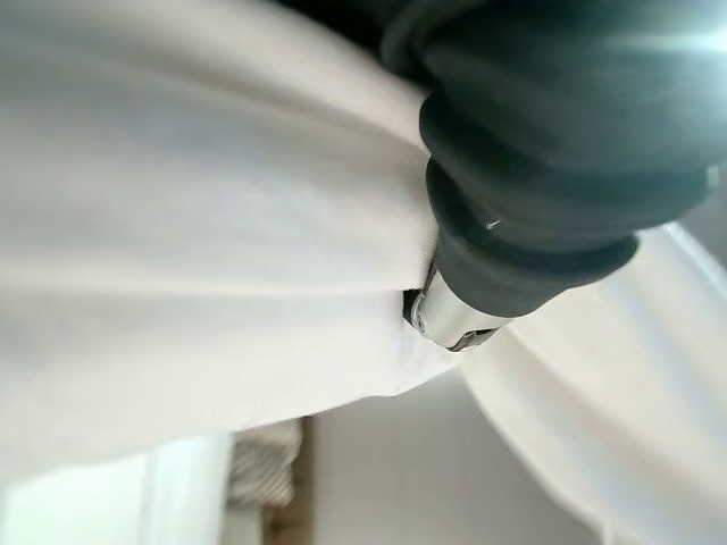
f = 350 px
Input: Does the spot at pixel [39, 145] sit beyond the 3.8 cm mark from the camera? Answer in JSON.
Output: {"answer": true}
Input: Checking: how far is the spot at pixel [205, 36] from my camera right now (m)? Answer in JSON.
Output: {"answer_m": 0.067}
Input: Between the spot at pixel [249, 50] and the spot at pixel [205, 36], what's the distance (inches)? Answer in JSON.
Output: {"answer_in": 0.3}
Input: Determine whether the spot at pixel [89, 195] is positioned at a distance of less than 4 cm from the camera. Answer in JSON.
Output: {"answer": false}
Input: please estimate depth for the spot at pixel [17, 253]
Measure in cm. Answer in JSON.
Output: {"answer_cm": 8.5}
